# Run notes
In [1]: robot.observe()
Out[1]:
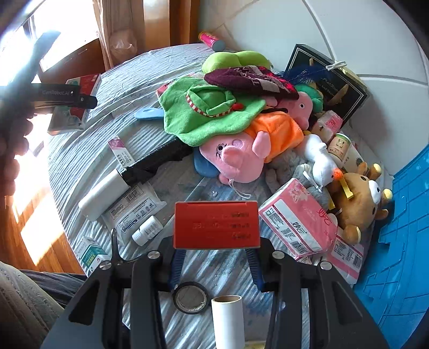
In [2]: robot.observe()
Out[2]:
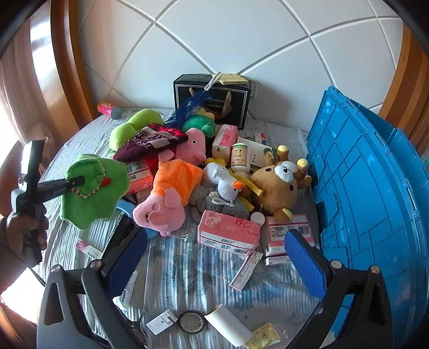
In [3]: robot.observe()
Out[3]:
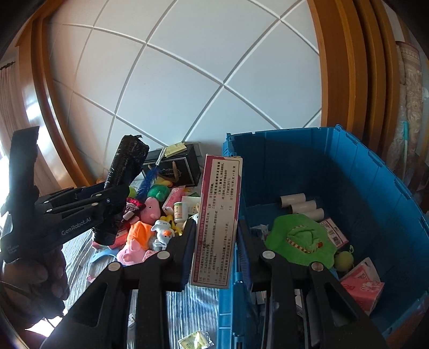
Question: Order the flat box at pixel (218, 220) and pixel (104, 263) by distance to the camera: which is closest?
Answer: the flat box at pixel (218, 220)

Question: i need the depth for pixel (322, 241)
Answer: 0.348 m

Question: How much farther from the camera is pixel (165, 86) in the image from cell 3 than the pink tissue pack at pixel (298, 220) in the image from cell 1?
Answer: 0.429 m

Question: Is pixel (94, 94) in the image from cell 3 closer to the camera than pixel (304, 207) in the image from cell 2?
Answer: no

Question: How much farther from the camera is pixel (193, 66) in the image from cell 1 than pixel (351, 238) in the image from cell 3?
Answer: 0.117 m

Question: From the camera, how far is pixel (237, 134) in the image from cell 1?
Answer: 0.276 m

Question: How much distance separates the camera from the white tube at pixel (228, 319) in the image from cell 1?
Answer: 0.180 m

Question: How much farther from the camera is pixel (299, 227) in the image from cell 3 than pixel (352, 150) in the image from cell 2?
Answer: 0.169 m

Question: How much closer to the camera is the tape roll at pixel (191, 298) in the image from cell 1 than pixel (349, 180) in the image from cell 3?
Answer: 0.161 m

